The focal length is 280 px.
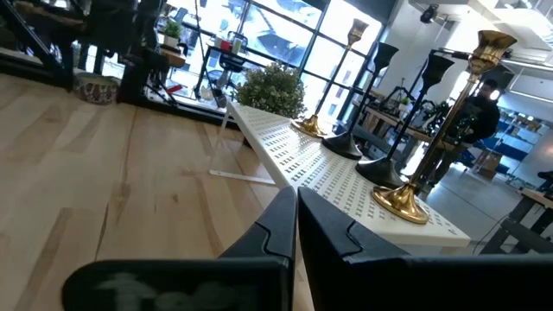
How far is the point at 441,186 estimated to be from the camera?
369.0cm

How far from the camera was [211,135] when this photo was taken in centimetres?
67.2

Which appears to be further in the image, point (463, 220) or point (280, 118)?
point (463, 220)

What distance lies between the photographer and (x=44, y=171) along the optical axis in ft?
1.137

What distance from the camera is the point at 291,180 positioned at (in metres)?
0.269

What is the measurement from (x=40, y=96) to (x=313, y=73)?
142.69 inches

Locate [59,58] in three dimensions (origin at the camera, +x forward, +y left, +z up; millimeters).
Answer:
(579, 446, 203)

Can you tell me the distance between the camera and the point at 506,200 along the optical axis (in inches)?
121.15

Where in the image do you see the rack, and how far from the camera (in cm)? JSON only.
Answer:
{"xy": [346, 173], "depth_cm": 35.9}

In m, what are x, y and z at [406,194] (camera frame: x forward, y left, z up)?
(0.313, -0.147, -0.043)

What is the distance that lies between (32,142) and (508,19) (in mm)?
4042

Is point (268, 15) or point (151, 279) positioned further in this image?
point (268, 15)

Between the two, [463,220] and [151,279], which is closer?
[151,279]

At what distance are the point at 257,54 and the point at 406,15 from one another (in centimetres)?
192.5

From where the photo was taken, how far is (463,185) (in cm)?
350.6

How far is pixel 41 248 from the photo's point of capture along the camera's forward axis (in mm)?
257

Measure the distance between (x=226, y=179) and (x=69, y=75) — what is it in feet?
1.347

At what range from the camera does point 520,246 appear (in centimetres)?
235.2
